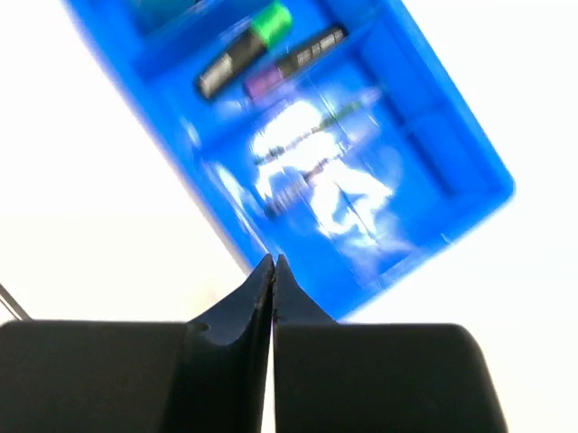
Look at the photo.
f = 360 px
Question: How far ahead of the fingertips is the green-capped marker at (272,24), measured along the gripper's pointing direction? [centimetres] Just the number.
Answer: 24.3

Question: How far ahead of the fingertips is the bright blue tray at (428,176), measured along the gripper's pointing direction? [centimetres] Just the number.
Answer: 16.5

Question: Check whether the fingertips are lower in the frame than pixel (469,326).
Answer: no

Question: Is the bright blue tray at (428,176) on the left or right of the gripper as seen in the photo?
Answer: right

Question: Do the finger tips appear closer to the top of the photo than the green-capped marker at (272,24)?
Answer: no

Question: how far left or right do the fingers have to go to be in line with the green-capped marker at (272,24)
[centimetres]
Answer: left by 1.0

